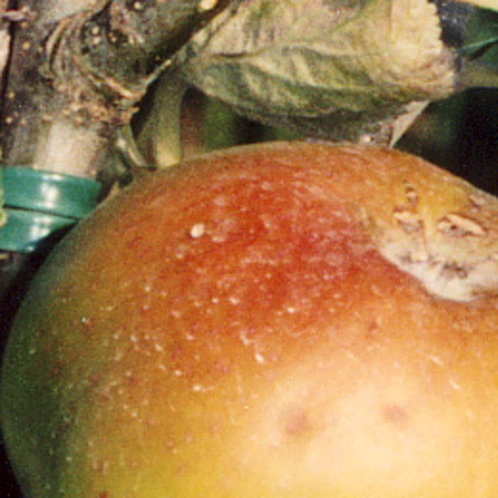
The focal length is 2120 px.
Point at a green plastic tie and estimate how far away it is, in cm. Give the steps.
Location: (41, 205)
Opposite edges: (0, 226), (98, 182)
Size in pixels = sqrt((98 - 0)**2 + (226 - 182)**2) = 107 px
Physical size ~ 1.4 cm
Distance = focal length * physical size / size in pixels = 2120 * 1.4 / 107 = 27.7 cm
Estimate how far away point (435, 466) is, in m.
0.236
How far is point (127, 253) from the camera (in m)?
0.253
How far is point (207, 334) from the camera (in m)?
0.242
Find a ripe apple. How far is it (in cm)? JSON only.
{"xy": [334, 447], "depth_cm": 23.5}
